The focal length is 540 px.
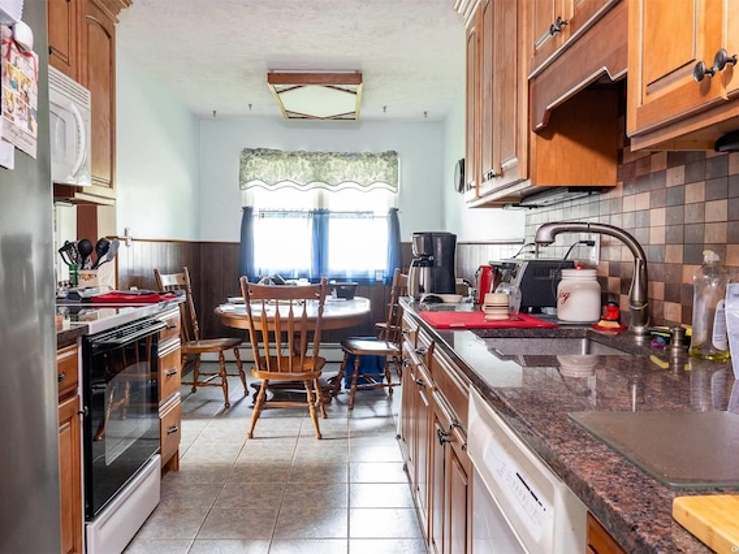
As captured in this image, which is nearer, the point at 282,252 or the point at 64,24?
the point at 64,24

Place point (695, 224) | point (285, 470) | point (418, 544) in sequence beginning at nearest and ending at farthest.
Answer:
point (695, 224), point (418, 544), point (285, 470)

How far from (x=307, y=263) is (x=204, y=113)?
1.79 metres

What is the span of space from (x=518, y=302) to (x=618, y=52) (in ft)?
3.69

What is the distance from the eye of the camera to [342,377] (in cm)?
418

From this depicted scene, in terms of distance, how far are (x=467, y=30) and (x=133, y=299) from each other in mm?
2066

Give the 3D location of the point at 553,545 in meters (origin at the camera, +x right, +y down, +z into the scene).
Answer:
(0.23, 0.34, 0.69)

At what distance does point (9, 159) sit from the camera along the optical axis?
107cm

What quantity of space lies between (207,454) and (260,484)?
0.52 metres

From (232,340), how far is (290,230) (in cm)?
160

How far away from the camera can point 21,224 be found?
3.72ft

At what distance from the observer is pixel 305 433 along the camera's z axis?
3.34 m

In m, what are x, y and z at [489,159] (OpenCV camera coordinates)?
(0.51, -0.50, 2.29)

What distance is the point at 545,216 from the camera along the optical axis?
2550mm

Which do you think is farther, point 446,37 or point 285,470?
point 446,37

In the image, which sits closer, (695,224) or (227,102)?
(695,224)

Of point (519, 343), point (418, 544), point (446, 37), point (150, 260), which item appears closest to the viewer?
point (519, 343)

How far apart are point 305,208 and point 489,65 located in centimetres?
345

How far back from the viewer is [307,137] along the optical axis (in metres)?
5.53

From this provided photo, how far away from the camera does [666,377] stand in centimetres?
109

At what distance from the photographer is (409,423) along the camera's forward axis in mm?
2509

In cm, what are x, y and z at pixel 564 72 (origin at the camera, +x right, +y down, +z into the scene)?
(54, -57, 151)

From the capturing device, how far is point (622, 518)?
1.69ft
